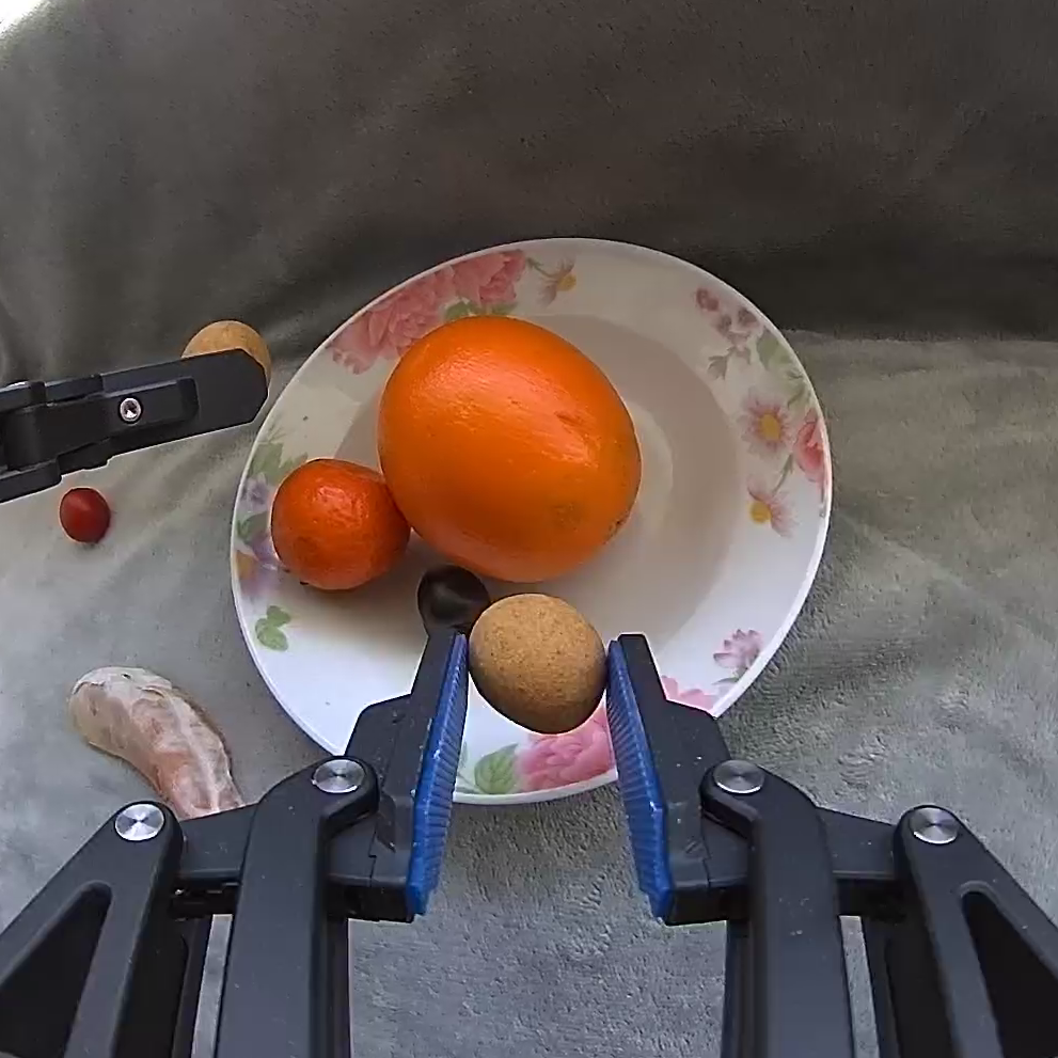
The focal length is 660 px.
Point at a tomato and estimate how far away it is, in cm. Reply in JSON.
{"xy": [85, 517], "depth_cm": 24.7}
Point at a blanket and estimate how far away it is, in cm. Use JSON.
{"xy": [1007, 559], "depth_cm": 15.5}
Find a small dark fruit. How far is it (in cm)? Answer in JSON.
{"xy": [446, 599], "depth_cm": 17.6}
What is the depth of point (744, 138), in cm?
17.3
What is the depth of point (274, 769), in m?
0.186
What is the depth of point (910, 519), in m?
0.170
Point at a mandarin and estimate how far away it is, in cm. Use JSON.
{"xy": [340, 524], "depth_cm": 17.1}
